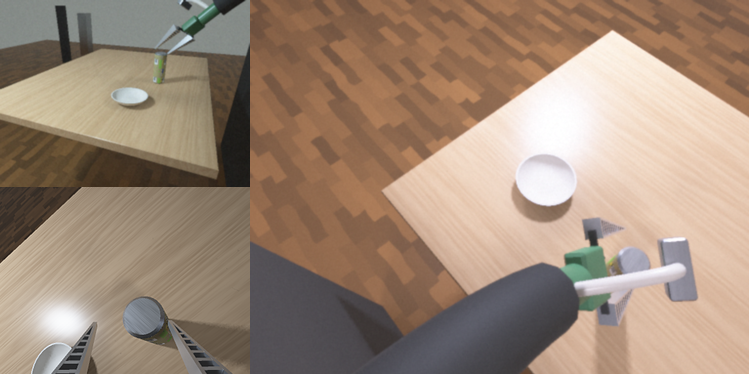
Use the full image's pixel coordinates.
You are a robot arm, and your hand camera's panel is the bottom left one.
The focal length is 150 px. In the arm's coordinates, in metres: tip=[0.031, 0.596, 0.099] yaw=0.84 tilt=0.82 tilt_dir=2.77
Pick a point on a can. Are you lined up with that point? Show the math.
Can: pixel (147, 320)
Spot straight below the gripper: (135, 324)
Gap right in the picture ≈ 0.015 m
Gap up in the picture ≈ 0.004 m
Picture right, in the arm's axes = (cos(yaw), sin(yaw)) = (cos(0.84), sin(0.84)) = (0.667, 0.745)
Picture up, in the arm's axes = (-sin(yaw), cos(yaw)) = (-0.745, 0.667)
Move = gap right × picture right + gap up × picture up = 0.015 × (0.667, 0.745) + 0.004 × (-0.745, 0.667) = (0.007, 0.014) m
New position = tip + move = (0.031, 0.596) + (0.007, 0.014) = (0.038, 0.610) m
Length of the move = √(0.007² + 0.014²) = 0.016 m
Lined up (within 0.02 m)? 0.016 < 0.02, so yes
